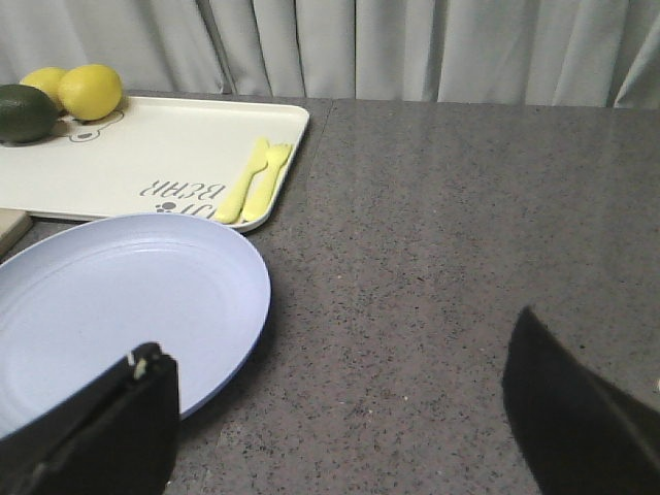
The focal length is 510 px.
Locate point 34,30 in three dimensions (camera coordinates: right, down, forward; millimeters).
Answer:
(-417, -293, 731)

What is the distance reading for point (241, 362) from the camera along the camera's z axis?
32.4 centimetres

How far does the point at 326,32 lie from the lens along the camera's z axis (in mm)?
660

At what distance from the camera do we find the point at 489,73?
664 millimetres

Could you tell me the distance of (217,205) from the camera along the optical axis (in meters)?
0.506

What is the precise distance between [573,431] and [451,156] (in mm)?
516

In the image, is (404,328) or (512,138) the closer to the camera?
(404,328)

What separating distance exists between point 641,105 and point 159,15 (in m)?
0.649

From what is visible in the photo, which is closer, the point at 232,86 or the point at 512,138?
the point at 512,138

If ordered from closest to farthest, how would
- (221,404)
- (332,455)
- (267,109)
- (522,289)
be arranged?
1. (332,455)
2. (221,404)
3. (522,289)
4. (267,109)

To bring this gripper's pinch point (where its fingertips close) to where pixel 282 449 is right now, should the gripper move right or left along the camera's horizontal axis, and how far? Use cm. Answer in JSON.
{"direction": "left", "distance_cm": 3.0}

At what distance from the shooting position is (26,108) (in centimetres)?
58.6

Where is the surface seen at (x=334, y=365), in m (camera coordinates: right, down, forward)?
(0.006, 0.091, 0.356)

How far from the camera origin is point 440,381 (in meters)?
0.345

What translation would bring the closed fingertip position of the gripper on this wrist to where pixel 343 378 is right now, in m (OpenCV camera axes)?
(0.009, 0.066, 0.231)

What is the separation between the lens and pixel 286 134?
24.30 inches

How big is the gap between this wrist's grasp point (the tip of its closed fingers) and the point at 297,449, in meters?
0.217

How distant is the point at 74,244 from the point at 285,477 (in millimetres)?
269

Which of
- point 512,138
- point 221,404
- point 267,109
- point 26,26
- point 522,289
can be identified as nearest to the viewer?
point 221,404

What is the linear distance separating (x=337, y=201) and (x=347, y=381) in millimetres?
212

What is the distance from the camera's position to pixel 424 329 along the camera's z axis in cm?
38.0

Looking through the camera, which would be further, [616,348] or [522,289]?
[522,289]

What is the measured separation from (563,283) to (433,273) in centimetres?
10.3

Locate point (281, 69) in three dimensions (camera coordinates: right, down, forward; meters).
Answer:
(-0.063, -0.228, 0.700)

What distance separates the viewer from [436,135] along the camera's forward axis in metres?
0.615

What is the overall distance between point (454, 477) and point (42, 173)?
0.510 metres

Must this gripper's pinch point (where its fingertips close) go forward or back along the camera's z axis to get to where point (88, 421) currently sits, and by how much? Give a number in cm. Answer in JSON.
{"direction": "back", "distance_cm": 3.5}
